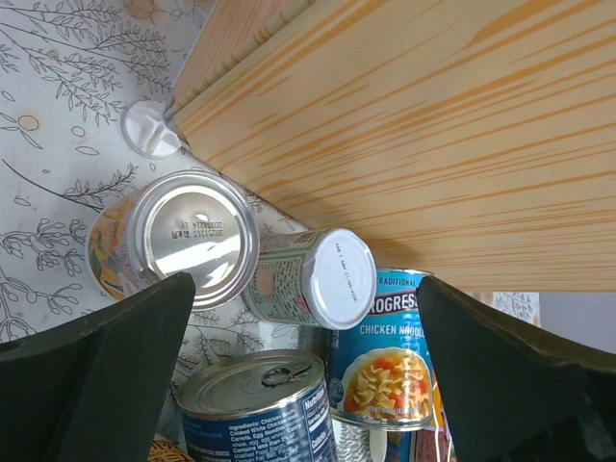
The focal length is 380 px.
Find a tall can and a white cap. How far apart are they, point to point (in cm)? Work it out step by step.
Tall can: pixel (379, 365), depth: about 26.1 cm
White cap: pixel (339, 279), depth: about 23.8 cm
Gap across the image: about 7.0 cm
Depth gap = 26.1 - 23.8 = 2.3 cm
Distance = sqrt(gap across the image^2 + depth gap^2) = sqrt(7.0^2 + 2.3^2) = 7.4 cm
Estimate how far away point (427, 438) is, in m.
0.319
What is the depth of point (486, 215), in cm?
22.5
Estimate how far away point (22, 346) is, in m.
0.078
